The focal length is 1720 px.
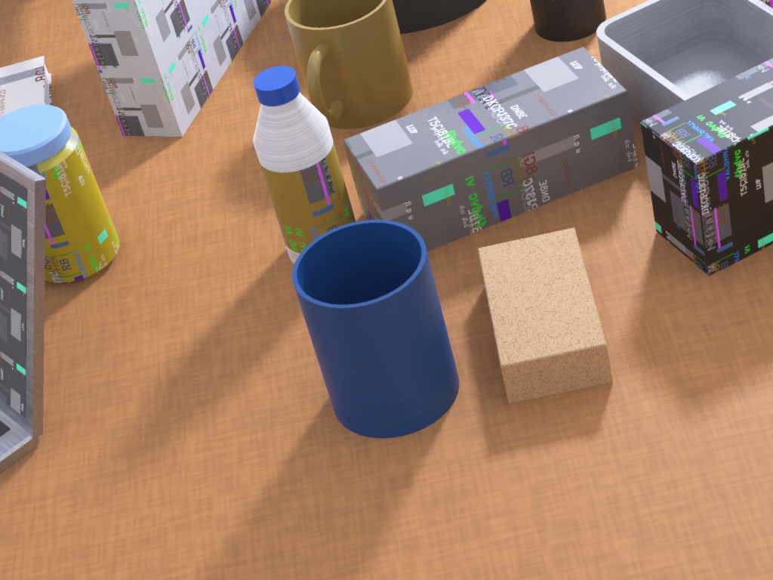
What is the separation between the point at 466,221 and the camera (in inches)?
48.73

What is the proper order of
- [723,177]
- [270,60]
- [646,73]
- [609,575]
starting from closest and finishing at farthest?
[609,575] → [723,177] → [646,73] → [270,60]

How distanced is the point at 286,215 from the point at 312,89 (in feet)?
0.465

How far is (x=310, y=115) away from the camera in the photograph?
1190 millimetres

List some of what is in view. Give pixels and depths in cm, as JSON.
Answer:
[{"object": "bottle", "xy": [298, 161], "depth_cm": 119.1}, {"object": "box", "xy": [543, 316], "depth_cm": 110.9}]

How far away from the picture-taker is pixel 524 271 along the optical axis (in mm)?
1148

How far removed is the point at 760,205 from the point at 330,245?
289 mm

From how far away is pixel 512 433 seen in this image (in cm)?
108.1

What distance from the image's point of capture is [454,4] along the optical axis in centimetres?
147.3

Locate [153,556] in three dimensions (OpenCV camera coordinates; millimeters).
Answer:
(-144, 165, 1064)

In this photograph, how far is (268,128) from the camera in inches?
46.72

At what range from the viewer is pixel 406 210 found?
3.982 ft

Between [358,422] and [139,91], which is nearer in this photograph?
[358,422]

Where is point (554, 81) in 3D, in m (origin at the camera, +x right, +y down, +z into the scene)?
(0.122, -0.151, 1.251)

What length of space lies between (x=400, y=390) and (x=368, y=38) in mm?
369

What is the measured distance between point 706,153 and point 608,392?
6.51 inches

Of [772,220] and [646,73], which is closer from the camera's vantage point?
[772,220]

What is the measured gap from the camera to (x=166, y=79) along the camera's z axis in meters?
1.399
